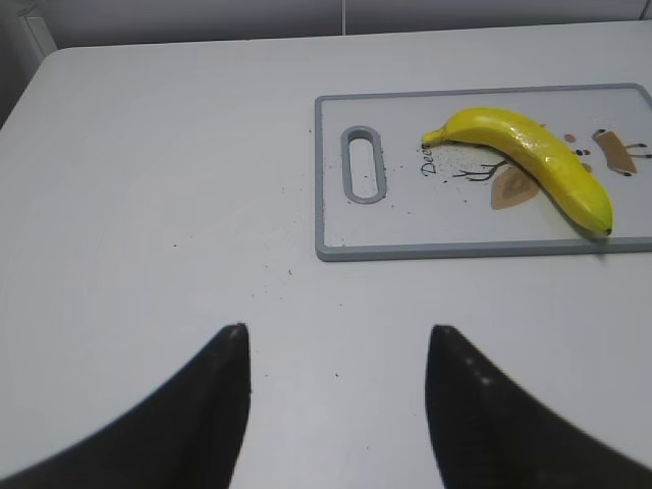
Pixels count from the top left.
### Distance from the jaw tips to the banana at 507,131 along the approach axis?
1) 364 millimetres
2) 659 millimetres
1

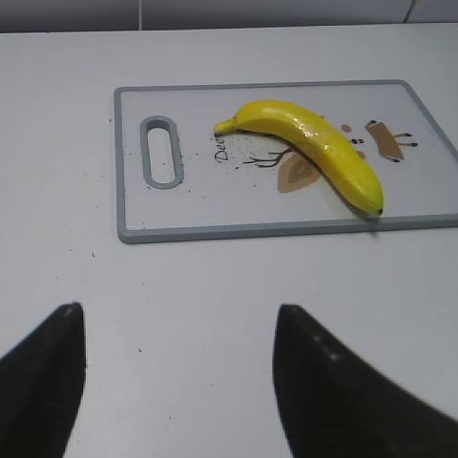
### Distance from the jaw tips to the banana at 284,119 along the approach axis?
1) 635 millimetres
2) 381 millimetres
2

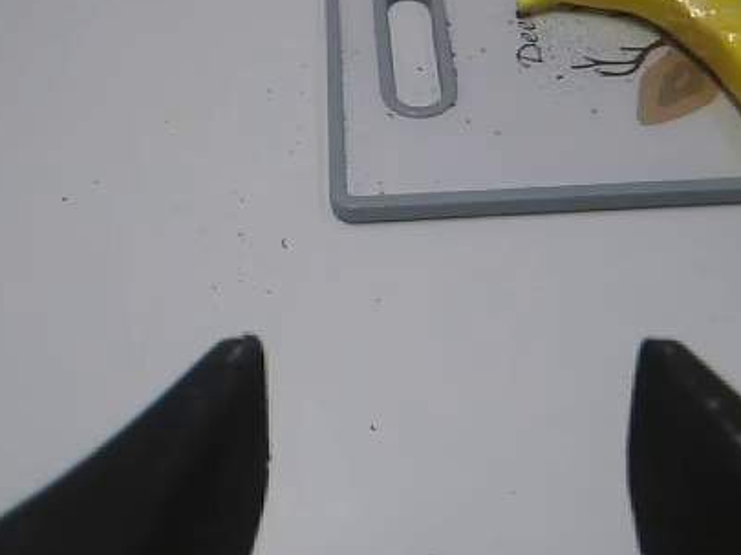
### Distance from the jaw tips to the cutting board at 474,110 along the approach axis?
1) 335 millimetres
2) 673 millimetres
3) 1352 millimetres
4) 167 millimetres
1

